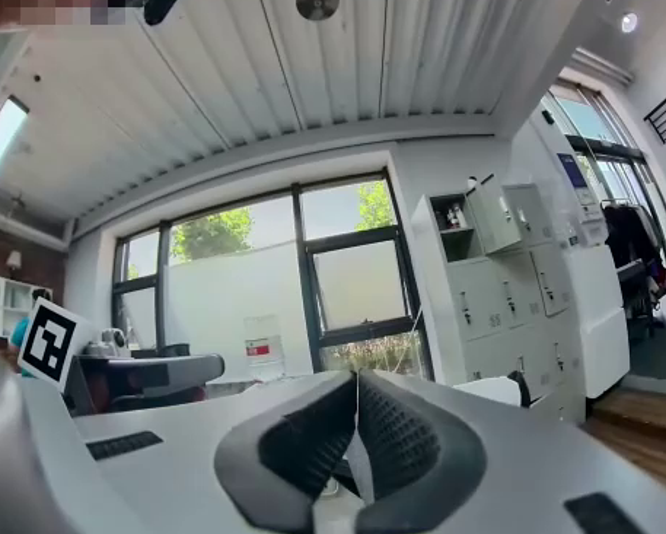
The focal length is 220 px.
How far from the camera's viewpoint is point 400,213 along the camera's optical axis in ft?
6.729

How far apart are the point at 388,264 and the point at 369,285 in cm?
27.6

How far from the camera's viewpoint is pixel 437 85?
1.559 metres

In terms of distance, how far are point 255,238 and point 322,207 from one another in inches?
30.37

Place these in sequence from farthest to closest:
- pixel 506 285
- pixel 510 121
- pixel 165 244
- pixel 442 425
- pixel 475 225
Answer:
pixel 165 244, pixel 510 121, pixel 475 225, pixel 506 285, pixel 442 425

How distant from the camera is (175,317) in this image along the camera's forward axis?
7.190ft

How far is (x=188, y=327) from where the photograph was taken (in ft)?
7.052

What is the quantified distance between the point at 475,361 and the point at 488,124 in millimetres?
2441

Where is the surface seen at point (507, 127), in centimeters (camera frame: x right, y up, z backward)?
(187.0, 151.3, -173.3)

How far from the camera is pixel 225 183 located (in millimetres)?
2095

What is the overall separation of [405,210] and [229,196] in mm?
1872

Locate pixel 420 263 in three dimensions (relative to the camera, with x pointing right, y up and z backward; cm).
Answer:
(68.7, 2.7, -166.3)

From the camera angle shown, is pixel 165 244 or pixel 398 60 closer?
pixel 398 60

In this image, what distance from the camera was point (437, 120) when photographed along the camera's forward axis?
189.1cm

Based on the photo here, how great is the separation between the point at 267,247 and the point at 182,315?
4.018ft

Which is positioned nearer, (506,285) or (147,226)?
(506,285)

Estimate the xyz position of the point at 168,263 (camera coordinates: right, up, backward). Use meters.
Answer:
(-1.982, 0.034, -2.363)

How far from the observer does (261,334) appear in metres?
1.488

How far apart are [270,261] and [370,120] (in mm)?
1741

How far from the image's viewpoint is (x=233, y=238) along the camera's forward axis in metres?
2.299

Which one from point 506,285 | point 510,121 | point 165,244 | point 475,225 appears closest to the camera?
point 506,285

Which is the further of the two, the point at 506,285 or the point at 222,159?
the point at 222,159

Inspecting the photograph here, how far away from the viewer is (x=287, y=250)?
2183mm
